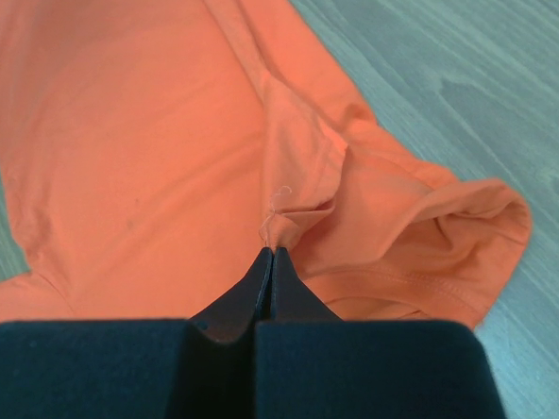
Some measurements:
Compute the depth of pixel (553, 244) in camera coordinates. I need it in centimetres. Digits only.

24.5

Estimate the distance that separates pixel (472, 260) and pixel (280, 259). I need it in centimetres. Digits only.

17.5

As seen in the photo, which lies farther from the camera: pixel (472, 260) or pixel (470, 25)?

pixel (470, 25)

